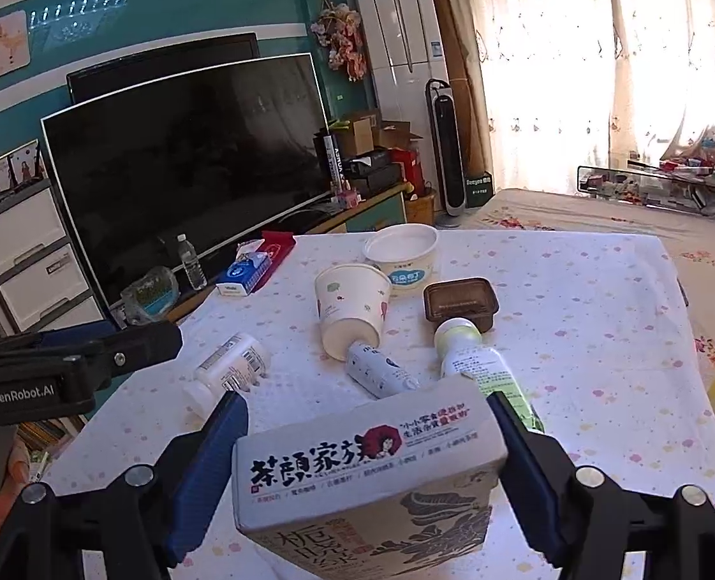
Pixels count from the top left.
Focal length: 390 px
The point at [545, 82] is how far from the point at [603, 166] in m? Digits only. 0.71
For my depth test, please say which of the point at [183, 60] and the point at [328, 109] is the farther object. point at [328, 109]
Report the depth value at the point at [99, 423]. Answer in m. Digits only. 0.34
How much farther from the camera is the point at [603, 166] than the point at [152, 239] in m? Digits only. 0.75
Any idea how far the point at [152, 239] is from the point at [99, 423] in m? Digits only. 1.34
